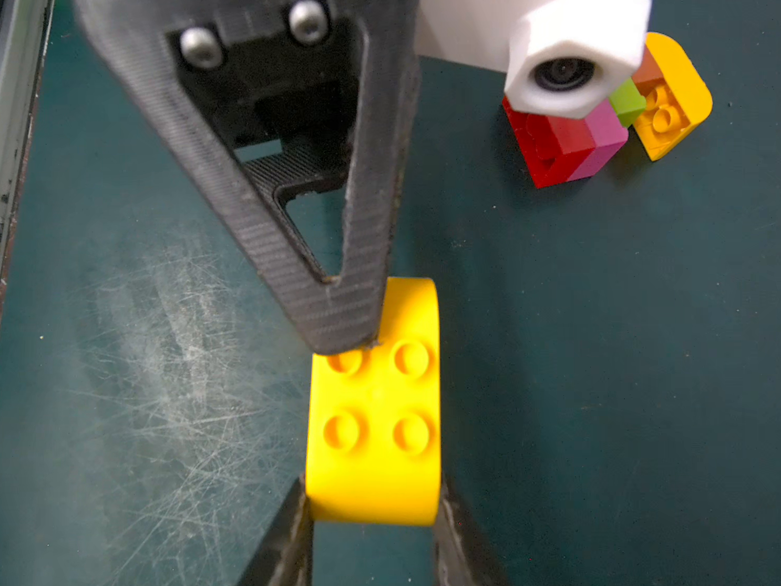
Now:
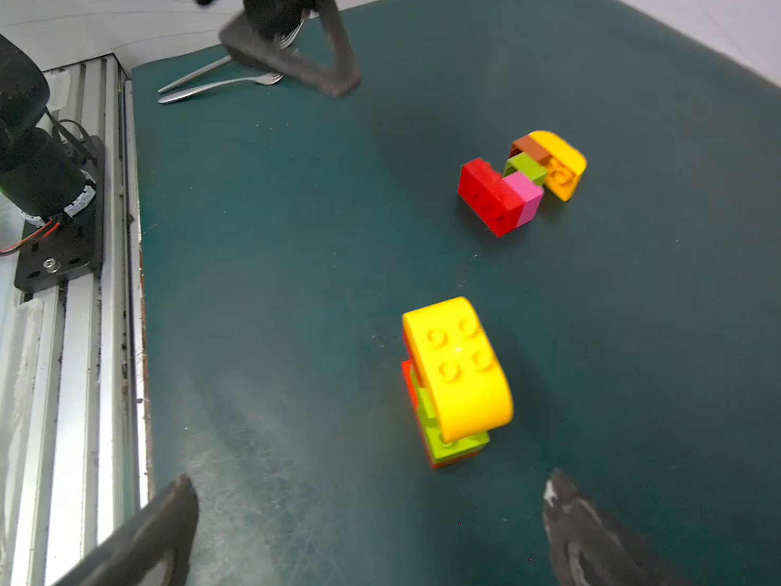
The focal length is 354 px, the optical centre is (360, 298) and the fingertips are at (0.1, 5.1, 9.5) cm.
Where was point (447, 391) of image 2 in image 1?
[331, 473]
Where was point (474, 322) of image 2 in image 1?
[426, 351]
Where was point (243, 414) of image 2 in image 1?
[118, 339]
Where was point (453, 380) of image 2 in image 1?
[349, 452]
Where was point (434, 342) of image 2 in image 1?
[344, 371]
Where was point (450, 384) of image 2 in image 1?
[341, 458]
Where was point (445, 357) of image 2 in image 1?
[349, 401]
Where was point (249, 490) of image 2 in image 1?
[101, 442]
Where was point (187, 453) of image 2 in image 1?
[37, 371]
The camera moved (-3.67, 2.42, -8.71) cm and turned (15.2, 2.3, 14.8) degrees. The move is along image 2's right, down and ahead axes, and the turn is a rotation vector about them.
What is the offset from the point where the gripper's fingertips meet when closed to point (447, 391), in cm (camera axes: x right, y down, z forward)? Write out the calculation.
Match in image 1: (331, 473)
Lens distortion: small
With the camera's turn undone = (331, 473) rotated by (-15.2, -2.3, -14.8) degrees = (378, 615)
Disparity in y = 615 - 391 = 224 px
Pixels from centre = 615 - 298 = 317 px
Depth = (focal length * move down - pixels from centre * move ahead) / disparity = (354 * 2.42 - 317 * (-8.71)) / 224 = (856.68 - (-2761.07)) / 224 = 3617.75 / 224 = 16.2 cm
Right of the camera ≈ 4.0 cm
Down from the camera ≈ 4.0 cm
From the fingertips = (right, down, depth) - fingertips = (4.0, 4.0, 16.2) - (0.1, 5.1, 9.5) = (3.9, -1.1, 6.7) cm
Would the fingertips close on that exact spot? no
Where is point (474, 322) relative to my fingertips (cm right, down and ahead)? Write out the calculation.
Match in image 1: (426, 351)
Lens distortion: small
With the camera's turn undone = (426, 351) rotated by (-15.2, -2.3, -14.8) degrees = (440, 433)
Disparity in y = 433 - 322 = 111 px
Pixels from centre = 433 - 298 = 135 px
Depth = (focal length * move down - pixels from centre * move ahead) / disparity = (354 * 2.42 - 135 * (-8.71)) / 111 = (856.68 - (-1175.85)) / 111 = 2032.53 / 111 = 18.3 cm
Right of the camera = (x - centre x) * depth / focal length = (474 - 360) * 18.3 / 354 = 5.9 cm
Down from the camera = (y - centre y) * depth / focal length = (322 - 298) * 18.3 / 354 = 1.2 cm
From the fingertips = (right, down, depth) - fingertips = (5.9, 1.2, 18.3) - (0.1, 5.1, 9.5) = (5.8, -3.9, 8.8) cm
Would the fingertips close on that exact spot? no
